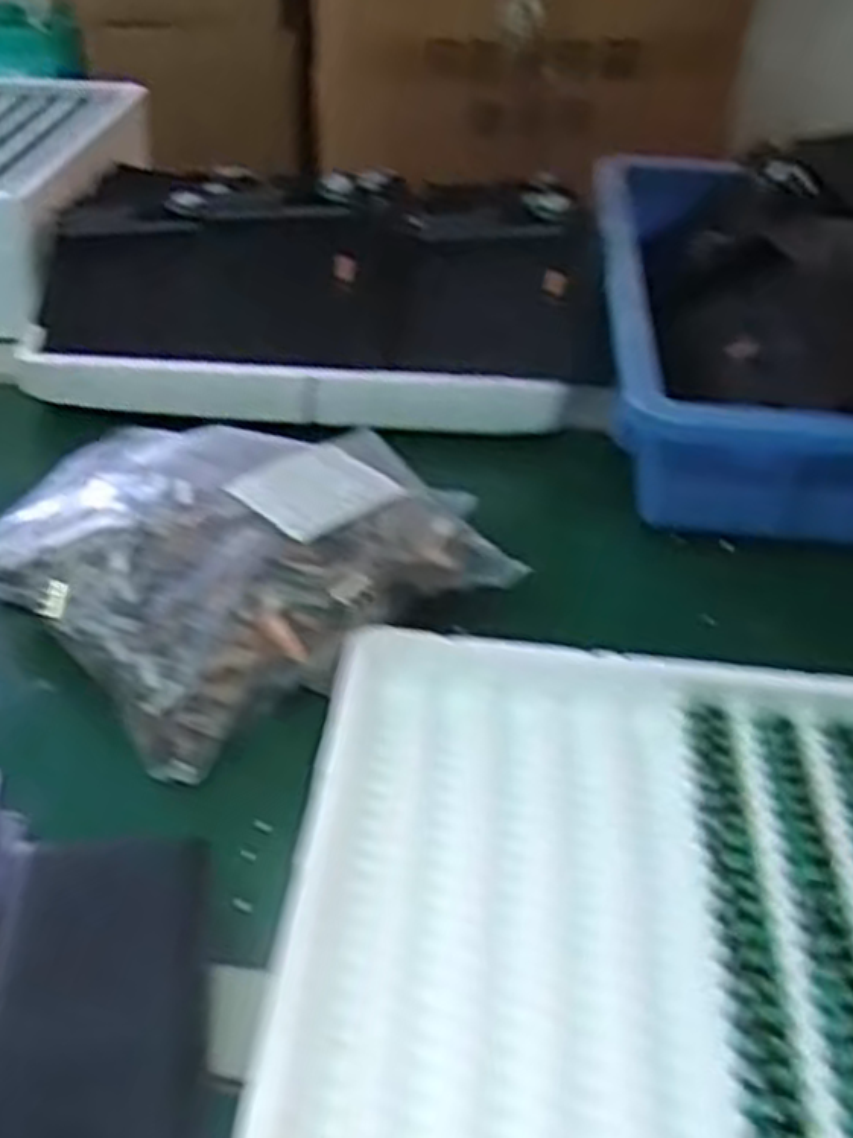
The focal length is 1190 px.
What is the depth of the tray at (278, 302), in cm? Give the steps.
Edges: (43, 283), (605, 317)
Actual span ~ 34.5 cm
Apparent span = sqrt((605 - 43)**2 + (317 - 283)**2) = 563 px
Depth = focal length * actual span / apparent span = 1190 * 34.5 / 563 = 72.9 cm
